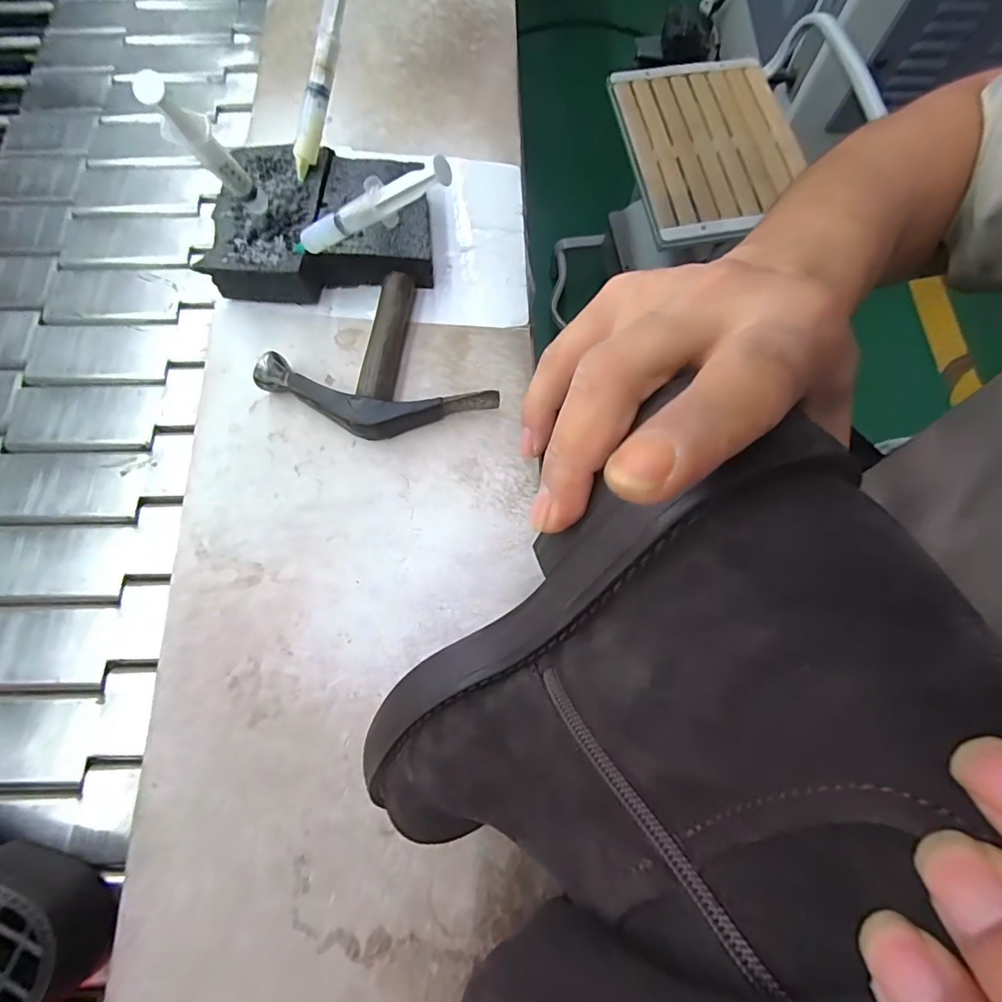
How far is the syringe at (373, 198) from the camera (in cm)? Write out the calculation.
Endpoints: (295, 248), (452, 173)
True span ≈ 11.4 cm
Apparent span = √((452 - 295)² + (248 - 173)²) = 174 px
Focal length ≈ 470 px
Depth = focal length × true span / apparent span = 470 × 11.4 / 174 = 30.8 cm
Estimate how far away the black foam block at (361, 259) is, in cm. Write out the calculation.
Endpoints: (194, 252), (432, 259)
True span ≈ 19.1 cm
Apparent span = √((432 - 194)² + (259 - 252)²) = 238 px
Depth = focal length × true span / apparent span = 470 × 19.1 / 238 = 37.7 cm
